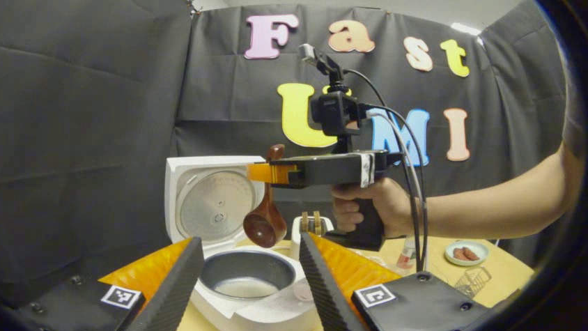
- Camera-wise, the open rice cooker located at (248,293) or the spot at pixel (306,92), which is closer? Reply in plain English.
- Of the open rice cooker located at (248,293) and the spot at pixel (306,92), nearest the camera position is the open rice cooker located at (248,293).
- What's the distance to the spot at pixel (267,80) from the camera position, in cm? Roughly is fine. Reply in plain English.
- The estimated depth of the spot at pixel (267,80) from the camera is 103 centimeters.
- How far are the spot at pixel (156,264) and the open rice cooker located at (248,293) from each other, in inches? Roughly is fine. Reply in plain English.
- Measured in 3D, the distance from the spot at pixel (156,264) to the open rice cooker located at (248,293) is 20 inches.
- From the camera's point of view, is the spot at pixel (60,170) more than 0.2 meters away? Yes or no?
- Yes
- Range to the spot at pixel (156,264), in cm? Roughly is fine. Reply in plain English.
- The spot at pixel (156,264) lies at roughly 10 centimeters from the camera.
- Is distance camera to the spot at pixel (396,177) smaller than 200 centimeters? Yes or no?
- Yes
